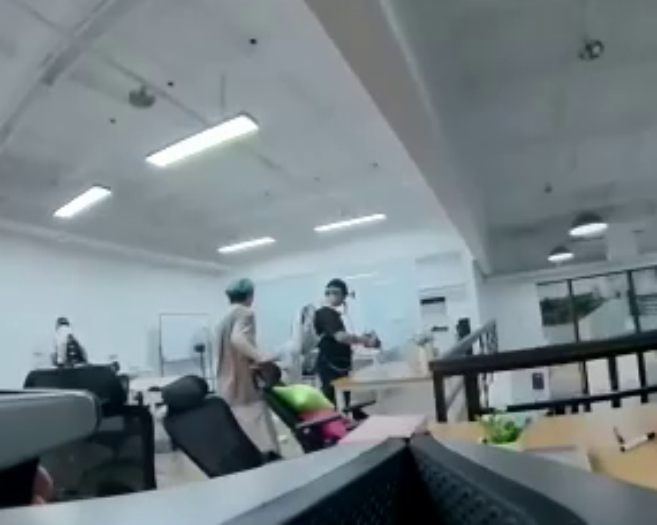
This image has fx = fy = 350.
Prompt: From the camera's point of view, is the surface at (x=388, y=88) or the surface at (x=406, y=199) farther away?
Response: The surface at (x=406, y=199).

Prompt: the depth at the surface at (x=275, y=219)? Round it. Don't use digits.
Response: Seven hundred twenty-four centimetres.

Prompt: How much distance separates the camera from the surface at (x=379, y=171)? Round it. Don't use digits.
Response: Five hundred fifty-eight centimetres.

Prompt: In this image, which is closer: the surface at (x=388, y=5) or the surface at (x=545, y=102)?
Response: The surface at (x=388, y=5).

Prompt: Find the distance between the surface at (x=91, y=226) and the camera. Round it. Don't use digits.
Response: Five hundred forty-five centimetres.

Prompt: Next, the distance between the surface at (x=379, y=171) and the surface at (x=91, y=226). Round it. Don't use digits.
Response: Four hundred seventy-eight centimetres.

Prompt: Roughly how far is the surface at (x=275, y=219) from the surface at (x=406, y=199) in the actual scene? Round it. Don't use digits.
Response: Two hundred seventy centimetres.

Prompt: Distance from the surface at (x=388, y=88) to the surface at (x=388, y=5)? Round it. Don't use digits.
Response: Thirty-seven centimetres.

